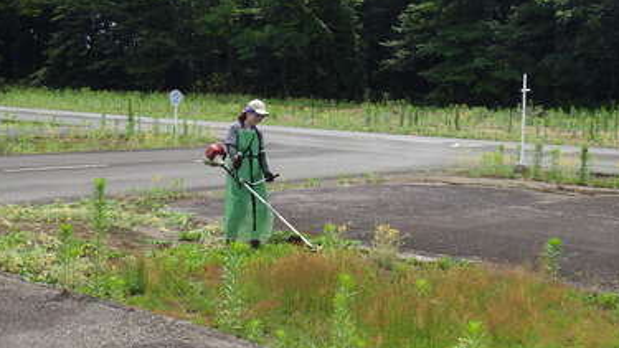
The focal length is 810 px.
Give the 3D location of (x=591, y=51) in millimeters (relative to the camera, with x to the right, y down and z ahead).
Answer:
(15614, -6770, 44728)

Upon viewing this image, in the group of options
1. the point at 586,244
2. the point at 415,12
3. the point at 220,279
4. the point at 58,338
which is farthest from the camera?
the point at 415,12

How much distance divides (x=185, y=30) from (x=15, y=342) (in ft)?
192

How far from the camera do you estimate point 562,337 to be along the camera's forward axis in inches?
233

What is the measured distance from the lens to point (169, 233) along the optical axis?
997 cm

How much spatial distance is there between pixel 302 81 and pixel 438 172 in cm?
4149

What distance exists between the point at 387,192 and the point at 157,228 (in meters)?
5.29

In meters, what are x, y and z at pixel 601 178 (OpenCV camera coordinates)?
(5.81, 0.09, 16.17)

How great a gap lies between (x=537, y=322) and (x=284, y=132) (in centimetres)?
2371

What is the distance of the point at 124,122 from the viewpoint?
30901mm

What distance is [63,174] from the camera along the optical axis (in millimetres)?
16136

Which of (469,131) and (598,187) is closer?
(598,187)

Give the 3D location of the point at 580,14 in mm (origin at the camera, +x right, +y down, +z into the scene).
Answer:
(14672, -8689, 43731)

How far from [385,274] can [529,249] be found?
2338 mm

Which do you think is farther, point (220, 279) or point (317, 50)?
point (317, 50)

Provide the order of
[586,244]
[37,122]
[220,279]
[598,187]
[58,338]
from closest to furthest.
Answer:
[58,338] → [220,279] → [586,244] → [598,187] → [37,122]

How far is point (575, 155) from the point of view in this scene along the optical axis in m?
21.7

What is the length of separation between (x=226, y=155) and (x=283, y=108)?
1409 inches

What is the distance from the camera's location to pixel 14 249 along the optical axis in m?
8.46

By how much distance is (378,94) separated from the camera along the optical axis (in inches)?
2291

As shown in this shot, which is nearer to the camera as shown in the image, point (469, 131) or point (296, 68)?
point (469, 131)

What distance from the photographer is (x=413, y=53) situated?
55095 millimetres

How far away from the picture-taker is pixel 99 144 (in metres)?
22.5
